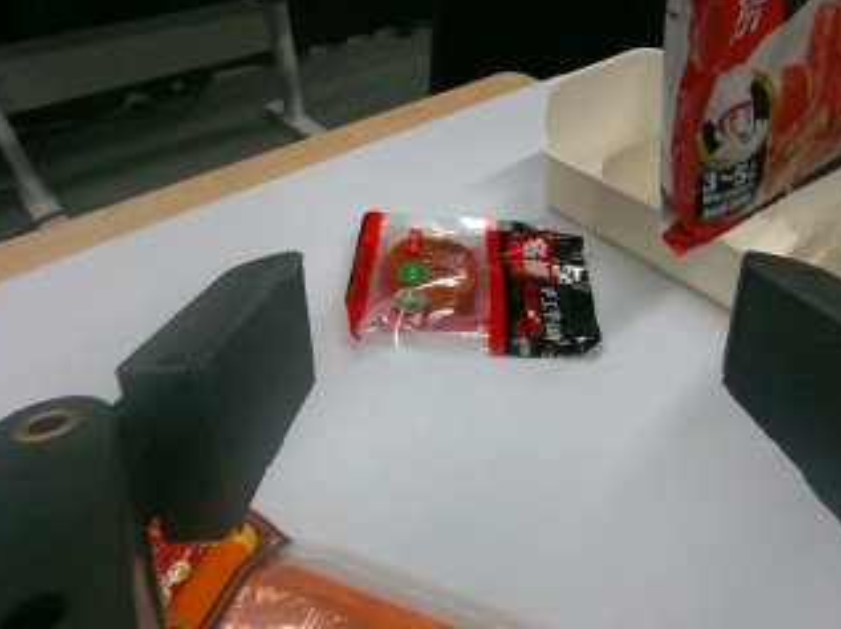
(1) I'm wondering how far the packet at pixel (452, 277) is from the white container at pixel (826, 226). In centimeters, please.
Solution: 23.8 cm
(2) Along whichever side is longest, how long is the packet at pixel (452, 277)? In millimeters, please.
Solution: 152 mm
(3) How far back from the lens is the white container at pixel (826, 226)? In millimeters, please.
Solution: 361 mm
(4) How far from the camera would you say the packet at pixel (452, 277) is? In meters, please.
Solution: 0.356 m
